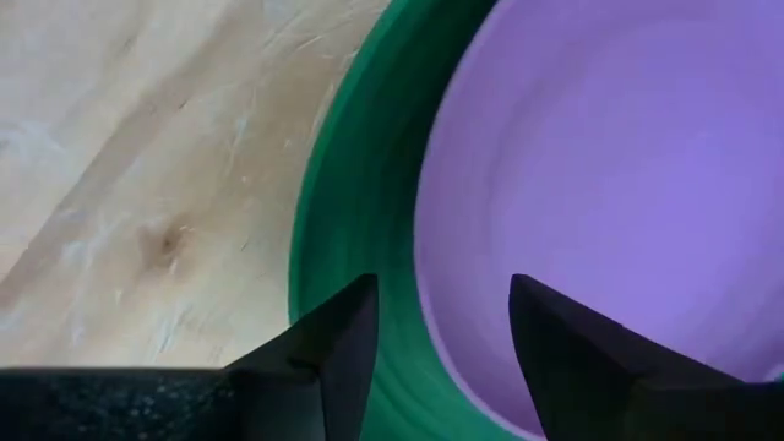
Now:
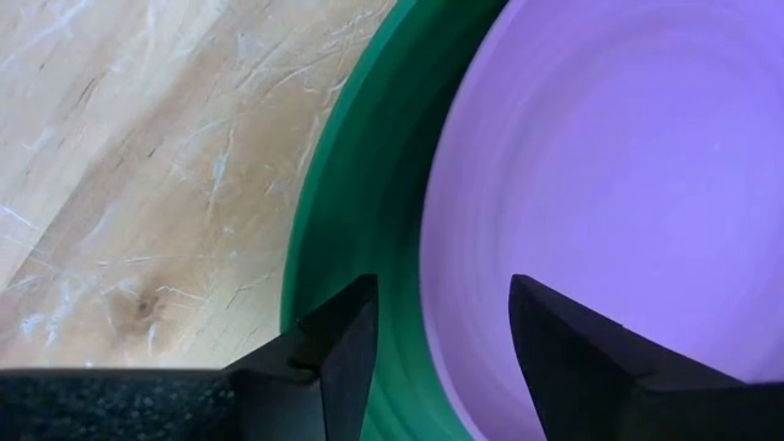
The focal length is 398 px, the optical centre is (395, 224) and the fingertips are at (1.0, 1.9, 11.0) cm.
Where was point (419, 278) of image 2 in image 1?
[413, 251]
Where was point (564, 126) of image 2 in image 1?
[559, 106]
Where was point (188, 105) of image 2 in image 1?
[217, 63]
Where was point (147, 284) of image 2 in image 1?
[172, 224]
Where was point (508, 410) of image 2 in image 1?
[496, 372]
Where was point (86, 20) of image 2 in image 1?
out of view
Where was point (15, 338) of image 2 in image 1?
[57, 262]
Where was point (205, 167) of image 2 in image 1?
[229, 121]
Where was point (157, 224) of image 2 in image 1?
[183, 171]
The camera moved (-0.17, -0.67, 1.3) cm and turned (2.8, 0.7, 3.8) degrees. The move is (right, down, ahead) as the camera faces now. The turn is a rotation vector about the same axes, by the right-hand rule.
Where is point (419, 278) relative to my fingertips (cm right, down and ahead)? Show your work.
Match in image 1: (413, 251)
Lens distortion: small
Corrected for the turn = (413, 251) rotated by (-2.8, -0.7, -3.8) degrees = (411, 269)
Disparity in y = 269 - 278 = -9 px, too small to triangulate
Depth by eye ≈ 13.7 cm
Right of the camera = (x - centre x) × depth / focal length = (419 - 395) × 13.7 / 398 = 0.8 cm
Down from the camera = (y - centre y) × depth / focal length = (278 - 224) × 13.7 / 398 = 1.9 cm
From the fingertips = (right, down, depth) - fingertips = (0.8, 1.9, 13.7) - (1.0, 1.9, 11.0) = (-0.2, 0.0, 2.7) cm
Is that point where the fingertips would close? no
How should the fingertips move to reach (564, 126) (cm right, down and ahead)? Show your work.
Match in image 1: (559, 106)
Lens distortion: small
Corrected for the turn = (559, 106) rotated by (-2.8, -0.7, -3.8) degrees = (544, 117)
Disparity in x = 544 - 564 = -20 px
Pixels from centre = 544 - 395 = 149 px
Depth = (focal length × move right - pixels from centre × move ahead) / disparity = (398 × (-0.17) - 149 × 1.3) / (-20) = (-67.66 - 193.7) / (-20) = -261.36 / (-20) = 13.1 cm
Right of the camera = (x - centre x) × depth / focal length = (564 - 395) × 13.1 / 398 = 5.6 cm
Down from the camera = (y - centre y) × depth / focal length = (126 - 224) × 13.1 / 398 = -3.2 cm
From the fingertips = (right, down, depth) - fingertips = (5.6, -3.2, 13.1) - (1.0, 1.9, 11.0) = (4.6, -5.1, 2.1) cm
Is that point where the fingertips would close? no
